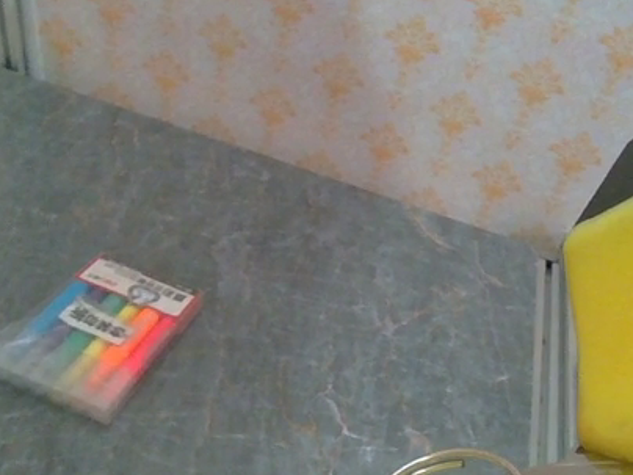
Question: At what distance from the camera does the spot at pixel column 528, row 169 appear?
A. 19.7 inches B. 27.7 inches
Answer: B

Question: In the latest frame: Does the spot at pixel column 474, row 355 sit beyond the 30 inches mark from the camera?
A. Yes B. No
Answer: B

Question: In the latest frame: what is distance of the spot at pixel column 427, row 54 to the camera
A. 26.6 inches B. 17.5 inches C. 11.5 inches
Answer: A

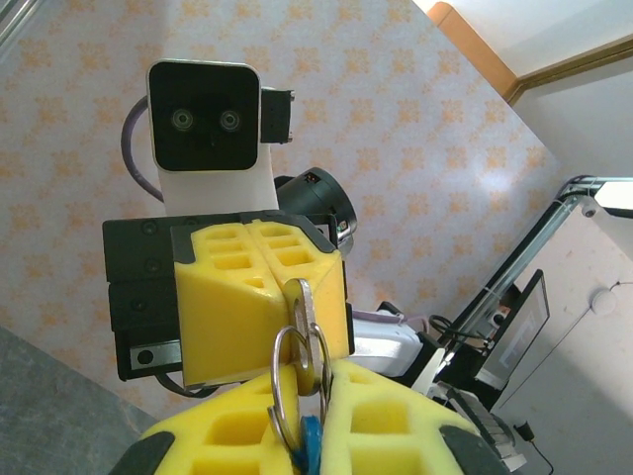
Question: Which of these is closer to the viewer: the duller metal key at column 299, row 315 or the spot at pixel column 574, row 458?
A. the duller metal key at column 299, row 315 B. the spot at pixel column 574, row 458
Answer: A

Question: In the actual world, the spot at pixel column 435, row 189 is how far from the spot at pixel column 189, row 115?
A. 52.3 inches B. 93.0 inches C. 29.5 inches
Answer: C

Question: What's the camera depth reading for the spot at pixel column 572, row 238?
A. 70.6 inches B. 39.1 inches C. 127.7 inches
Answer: C

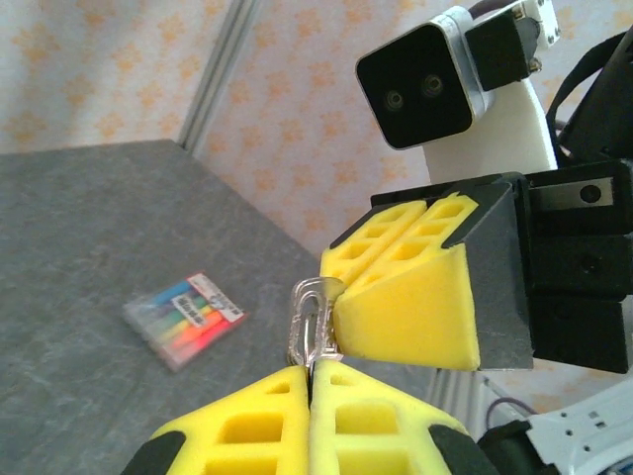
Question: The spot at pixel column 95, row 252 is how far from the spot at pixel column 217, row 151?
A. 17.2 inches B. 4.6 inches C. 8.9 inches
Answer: A

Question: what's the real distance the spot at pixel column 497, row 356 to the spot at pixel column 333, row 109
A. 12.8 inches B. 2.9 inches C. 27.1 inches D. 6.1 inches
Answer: C

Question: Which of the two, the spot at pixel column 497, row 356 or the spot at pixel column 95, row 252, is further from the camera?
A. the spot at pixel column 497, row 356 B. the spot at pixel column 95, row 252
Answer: B

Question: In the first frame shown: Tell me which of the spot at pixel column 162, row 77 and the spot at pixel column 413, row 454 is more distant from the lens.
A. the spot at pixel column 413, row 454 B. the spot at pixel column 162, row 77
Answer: B

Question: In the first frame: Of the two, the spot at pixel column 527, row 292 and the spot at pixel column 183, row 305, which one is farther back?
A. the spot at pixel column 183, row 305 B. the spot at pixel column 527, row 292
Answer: B

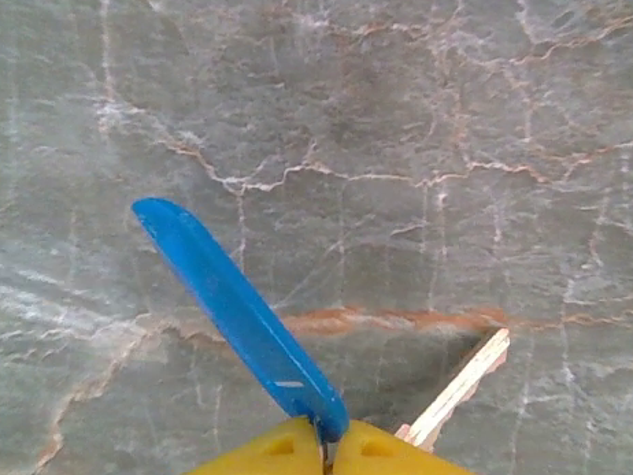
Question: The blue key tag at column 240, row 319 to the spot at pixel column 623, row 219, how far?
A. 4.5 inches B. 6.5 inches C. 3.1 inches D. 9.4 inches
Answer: C

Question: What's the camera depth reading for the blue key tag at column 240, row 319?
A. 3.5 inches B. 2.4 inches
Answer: A

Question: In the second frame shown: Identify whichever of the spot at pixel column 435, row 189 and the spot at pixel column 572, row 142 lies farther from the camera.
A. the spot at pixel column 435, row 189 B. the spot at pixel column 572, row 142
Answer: B

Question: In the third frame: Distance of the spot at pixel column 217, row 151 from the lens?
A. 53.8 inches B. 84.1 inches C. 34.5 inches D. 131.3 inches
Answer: C

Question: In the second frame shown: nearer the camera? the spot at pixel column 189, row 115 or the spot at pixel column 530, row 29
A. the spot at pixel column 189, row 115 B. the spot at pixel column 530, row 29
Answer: A

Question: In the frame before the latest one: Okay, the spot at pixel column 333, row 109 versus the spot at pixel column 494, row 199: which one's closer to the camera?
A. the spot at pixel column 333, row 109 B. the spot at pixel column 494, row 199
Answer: B

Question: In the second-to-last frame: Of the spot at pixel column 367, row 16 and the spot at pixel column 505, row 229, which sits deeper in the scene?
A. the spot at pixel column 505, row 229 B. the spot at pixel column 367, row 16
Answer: B

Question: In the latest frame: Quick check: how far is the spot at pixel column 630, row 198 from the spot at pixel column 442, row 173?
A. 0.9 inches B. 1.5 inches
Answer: B

